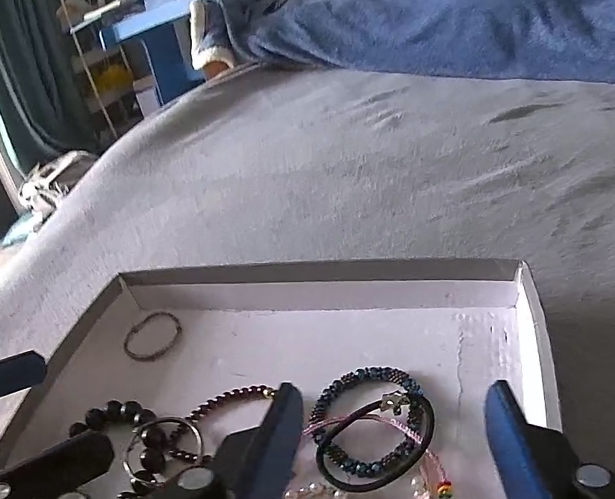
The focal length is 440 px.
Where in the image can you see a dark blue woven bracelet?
[371,390]

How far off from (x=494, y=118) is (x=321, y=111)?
26.1cm

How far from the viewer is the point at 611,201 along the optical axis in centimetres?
30.8

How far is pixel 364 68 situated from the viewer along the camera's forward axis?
2.842 ft

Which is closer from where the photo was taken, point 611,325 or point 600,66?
point 611,325

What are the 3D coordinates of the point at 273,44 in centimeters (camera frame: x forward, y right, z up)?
(92.3, -9.2, 46.2)

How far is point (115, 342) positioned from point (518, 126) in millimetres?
474

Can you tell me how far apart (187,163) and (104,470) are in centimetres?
51.2

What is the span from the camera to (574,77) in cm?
65.5

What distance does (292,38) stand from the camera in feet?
2.978

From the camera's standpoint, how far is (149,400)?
0.253 meters

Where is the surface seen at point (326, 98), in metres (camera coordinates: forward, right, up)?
(0.712, 0.026, 0.254)

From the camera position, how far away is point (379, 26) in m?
0.839

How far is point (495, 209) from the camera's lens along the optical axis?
1.106 ft

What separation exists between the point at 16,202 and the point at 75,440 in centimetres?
212.6

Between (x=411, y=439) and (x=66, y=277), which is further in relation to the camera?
(x=66, y=277)

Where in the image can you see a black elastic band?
(374, 451)

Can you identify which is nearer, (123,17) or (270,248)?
(270,248)

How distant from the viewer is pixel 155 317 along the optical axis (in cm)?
32.0
